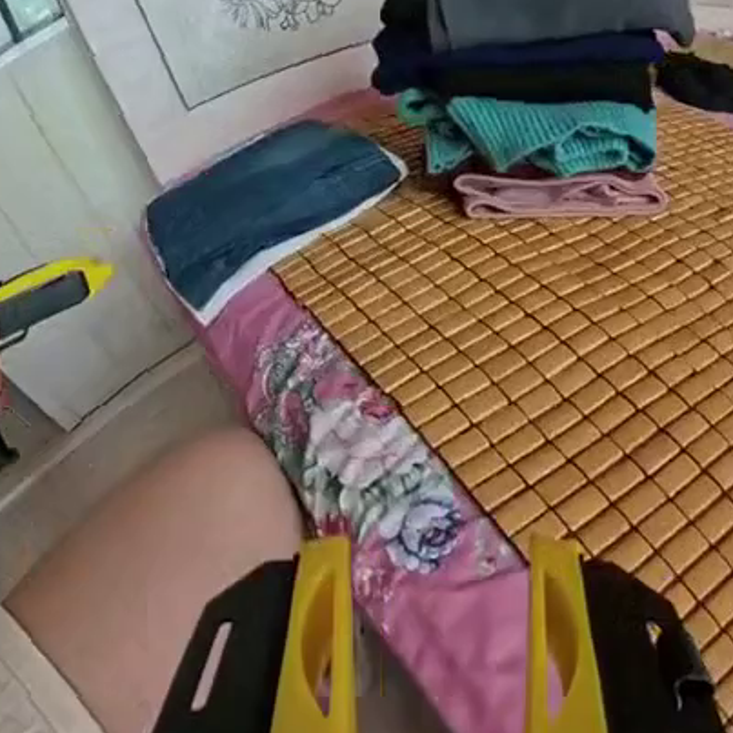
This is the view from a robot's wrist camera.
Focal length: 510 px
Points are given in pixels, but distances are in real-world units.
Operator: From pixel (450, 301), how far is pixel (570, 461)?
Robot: 21 centimetres
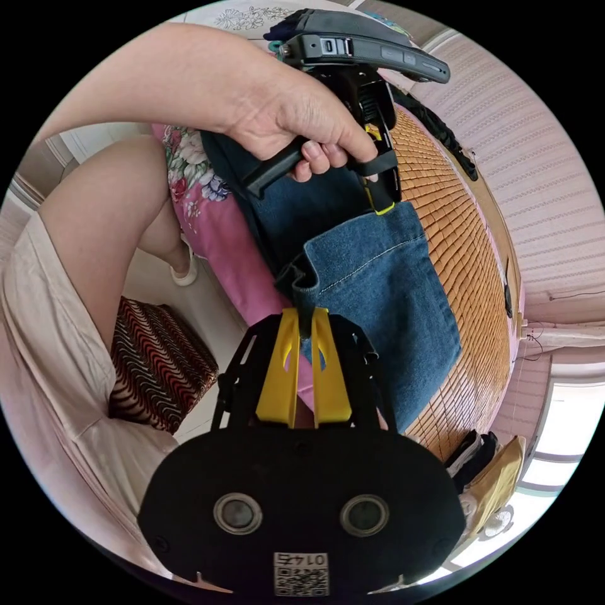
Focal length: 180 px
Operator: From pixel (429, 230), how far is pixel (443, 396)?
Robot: 35 centimetres
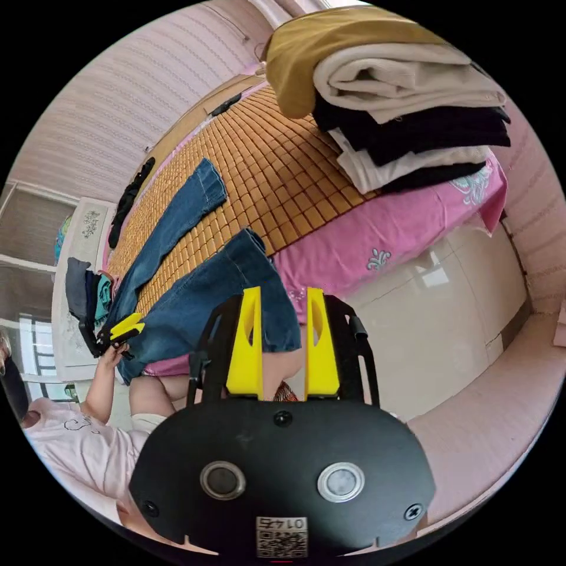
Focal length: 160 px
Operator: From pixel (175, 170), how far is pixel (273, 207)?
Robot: 59 centimetres
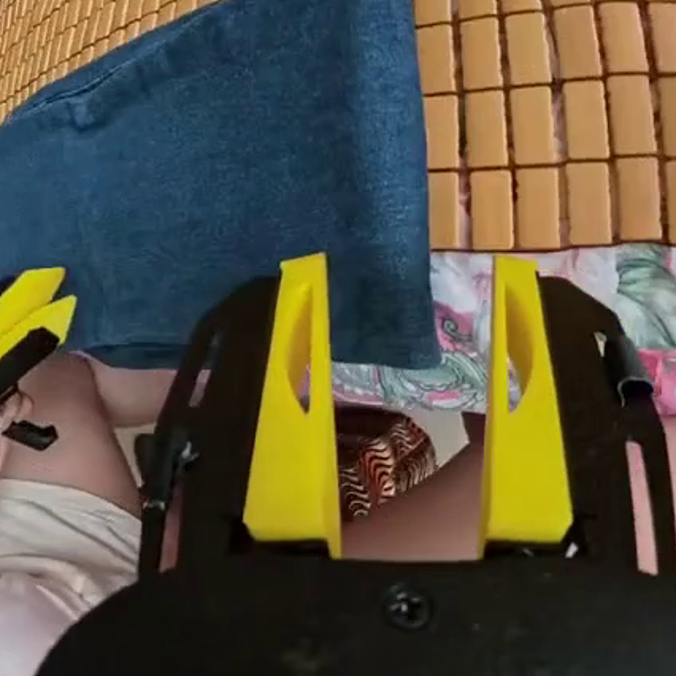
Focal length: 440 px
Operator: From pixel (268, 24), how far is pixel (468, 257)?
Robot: 16 centimetres
